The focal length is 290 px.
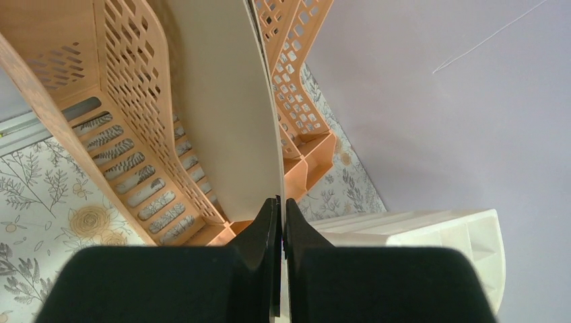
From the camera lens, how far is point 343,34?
0.514 metres

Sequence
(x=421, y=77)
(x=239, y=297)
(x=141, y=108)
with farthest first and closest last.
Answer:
(x=421, y=77)
(x=141, y=108)
(x=239, y=297)

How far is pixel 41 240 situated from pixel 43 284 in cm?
5.3

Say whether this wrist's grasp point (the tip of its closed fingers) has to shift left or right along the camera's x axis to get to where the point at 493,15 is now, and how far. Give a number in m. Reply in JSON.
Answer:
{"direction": "right", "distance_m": 0.255}

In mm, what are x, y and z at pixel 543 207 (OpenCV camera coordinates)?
(383, 64, 428)

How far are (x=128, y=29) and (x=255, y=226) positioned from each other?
22.5cm

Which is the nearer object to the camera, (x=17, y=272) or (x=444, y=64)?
(x=17, y=272)

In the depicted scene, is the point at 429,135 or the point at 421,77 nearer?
the point at 421,77

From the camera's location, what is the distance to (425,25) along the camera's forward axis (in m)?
0.410

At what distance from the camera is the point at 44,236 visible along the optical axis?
352 mm

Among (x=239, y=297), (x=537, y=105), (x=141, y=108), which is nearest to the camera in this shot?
(x=239, y=297)

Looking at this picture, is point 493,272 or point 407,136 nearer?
point 493,272

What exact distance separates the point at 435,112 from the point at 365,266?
1.650 ft

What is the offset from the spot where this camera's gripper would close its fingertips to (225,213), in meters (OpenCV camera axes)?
(-0.081, 0.048, 0.244)

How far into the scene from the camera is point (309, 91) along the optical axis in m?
0.611

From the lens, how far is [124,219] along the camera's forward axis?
39.8 cm

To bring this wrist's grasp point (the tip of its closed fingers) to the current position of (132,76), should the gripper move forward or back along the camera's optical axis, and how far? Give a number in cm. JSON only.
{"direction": "forward", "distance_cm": 13.7}

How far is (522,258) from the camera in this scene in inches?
19.48

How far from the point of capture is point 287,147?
1.542 feet

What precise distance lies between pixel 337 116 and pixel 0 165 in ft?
1.796

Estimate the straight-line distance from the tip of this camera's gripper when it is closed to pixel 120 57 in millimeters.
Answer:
243

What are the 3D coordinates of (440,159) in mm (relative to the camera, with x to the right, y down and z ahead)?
(271, -10, 507)

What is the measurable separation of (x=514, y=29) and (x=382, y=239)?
303 mm

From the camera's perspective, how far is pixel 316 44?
1.861ft

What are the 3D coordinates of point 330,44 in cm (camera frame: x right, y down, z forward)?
(8.2, -22.7, 54.5)

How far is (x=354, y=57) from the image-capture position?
1.713 ft

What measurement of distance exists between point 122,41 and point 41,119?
7.48 inches
